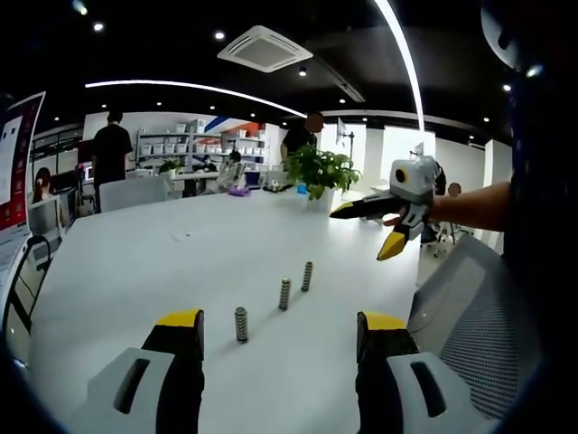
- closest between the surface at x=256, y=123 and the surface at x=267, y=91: The surface at x=267, y=91.
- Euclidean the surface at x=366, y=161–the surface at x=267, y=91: 344 centimeters.
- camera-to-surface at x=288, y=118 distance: 641 centimeters.
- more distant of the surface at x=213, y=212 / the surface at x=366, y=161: The surface at x=366, y=161.
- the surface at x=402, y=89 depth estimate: 289 centimeters.
